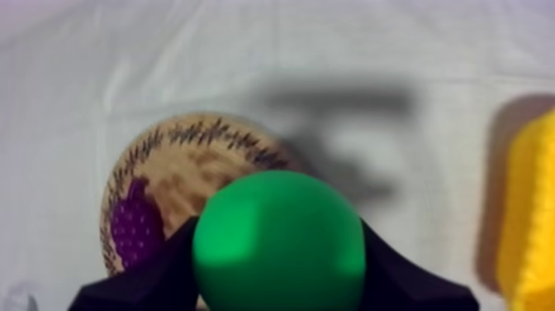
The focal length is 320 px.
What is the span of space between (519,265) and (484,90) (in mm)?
182

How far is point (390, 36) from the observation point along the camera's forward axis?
306mm

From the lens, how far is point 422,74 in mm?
300

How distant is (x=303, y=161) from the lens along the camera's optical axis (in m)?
0.32

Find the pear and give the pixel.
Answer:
[278, 245]

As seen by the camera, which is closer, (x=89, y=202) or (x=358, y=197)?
(x=358, y=197)

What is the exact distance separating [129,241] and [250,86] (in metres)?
0.22

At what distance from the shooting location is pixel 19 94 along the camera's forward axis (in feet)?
1.41

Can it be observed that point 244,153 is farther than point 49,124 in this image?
No

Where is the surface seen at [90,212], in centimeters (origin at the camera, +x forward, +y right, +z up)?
(38.7, -27.6, -7.8)

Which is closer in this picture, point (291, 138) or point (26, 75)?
point (291, 138)

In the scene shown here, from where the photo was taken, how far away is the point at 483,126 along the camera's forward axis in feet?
0.94

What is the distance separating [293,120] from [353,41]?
0.10 m

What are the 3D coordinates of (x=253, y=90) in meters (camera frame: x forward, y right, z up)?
(0.335, -0.035, 0.070)

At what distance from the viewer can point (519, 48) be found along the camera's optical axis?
276mm

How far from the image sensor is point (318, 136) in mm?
321

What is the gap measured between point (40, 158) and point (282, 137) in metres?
0.41

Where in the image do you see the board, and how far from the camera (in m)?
(177, 157), 0.348 m

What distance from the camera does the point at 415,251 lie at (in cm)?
29.8
